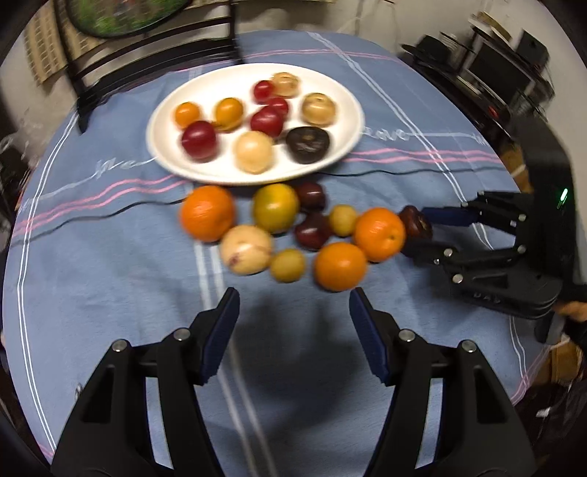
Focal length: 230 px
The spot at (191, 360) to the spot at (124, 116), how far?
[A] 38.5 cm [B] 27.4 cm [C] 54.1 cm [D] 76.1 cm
[A] 38.5 cm
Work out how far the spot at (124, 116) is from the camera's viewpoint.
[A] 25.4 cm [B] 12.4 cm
[A] 25.4 cm
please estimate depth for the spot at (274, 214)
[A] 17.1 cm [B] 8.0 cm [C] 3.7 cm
[A] 17.1 cm
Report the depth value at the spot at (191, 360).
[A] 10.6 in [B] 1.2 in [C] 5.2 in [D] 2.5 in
[D] 2.5 in
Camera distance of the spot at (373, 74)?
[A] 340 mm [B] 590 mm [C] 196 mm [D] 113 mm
[A] 340 mm
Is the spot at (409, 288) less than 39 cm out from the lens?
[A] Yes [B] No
[A] Yes
